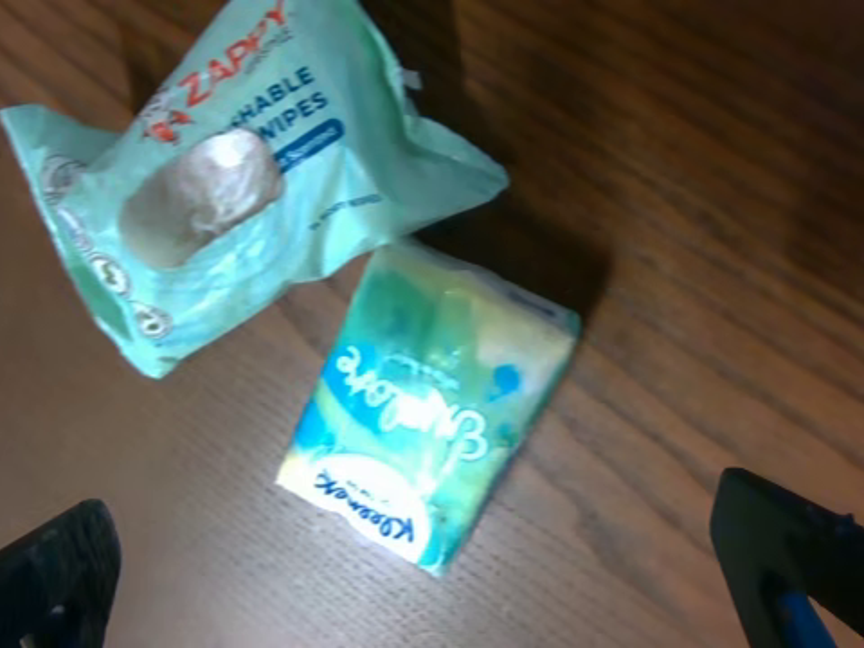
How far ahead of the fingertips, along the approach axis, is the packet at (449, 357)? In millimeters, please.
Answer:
Roughly 48 mm ahead of the tips.
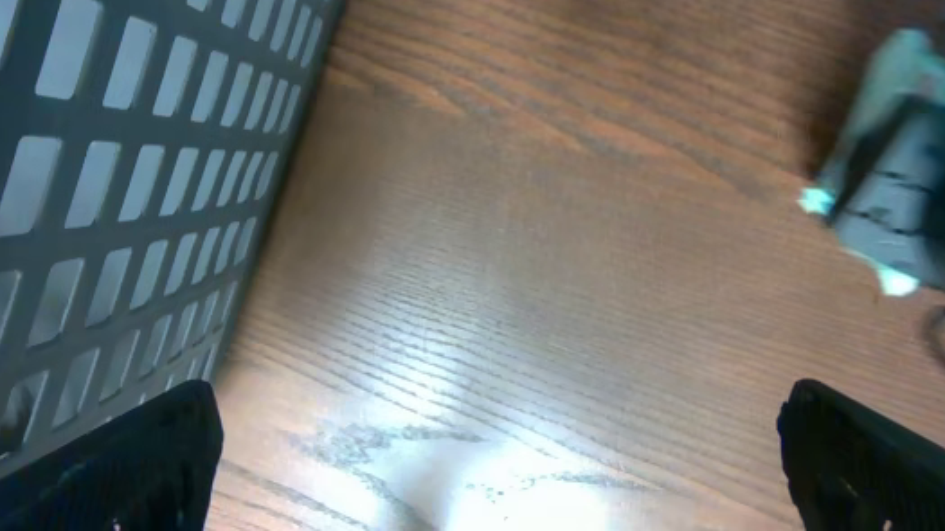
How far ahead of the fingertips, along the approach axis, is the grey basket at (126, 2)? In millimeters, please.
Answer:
Roughly 96 mm ahead of the tips.
